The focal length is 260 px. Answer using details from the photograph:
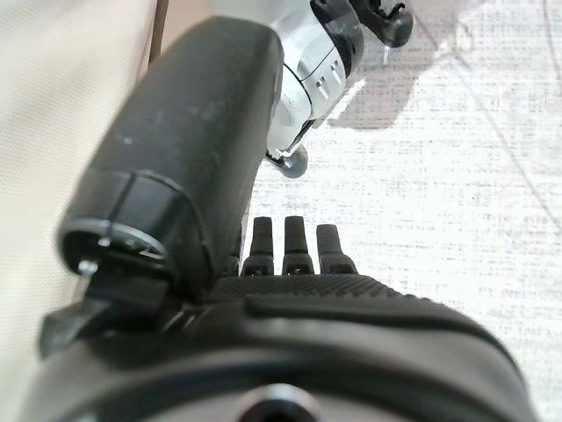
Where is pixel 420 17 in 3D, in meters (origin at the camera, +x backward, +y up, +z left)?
(-0.524, 0.383, -0.319)

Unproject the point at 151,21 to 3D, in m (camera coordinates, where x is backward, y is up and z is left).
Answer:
(-0.361, 0.256, 0.148)

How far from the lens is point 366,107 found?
0.541m

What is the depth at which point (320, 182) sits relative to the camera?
0.557 meters

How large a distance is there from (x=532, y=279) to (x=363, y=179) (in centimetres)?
35.9

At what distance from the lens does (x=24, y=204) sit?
0.272m

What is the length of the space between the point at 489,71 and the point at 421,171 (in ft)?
0.741

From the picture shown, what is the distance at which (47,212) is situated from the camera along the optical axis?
28.8cm

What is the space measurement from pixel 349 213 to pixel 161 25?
45.8 cm

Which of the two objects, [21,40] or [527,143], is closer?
[21,40]

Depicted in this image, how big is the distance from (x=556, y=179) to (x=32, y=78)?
812 millimetres

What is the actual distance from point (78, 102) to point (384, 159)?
0.514 meters

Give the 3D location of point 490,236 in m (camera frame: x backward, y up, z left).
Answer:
(-0.503, -0.052, -0.439)

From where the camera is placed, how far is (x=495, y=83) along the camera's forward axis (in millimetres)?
500

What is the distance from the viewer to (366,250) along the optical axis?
1.785ft

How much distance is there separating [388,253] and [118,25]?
1.889ft

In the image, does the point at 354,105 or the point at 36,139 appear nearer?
the point at 36,139

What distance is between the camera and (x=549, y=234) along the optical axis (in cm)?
48.2

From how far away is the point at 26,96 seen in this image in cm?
26.6

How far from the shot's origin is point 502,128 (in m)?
0.498
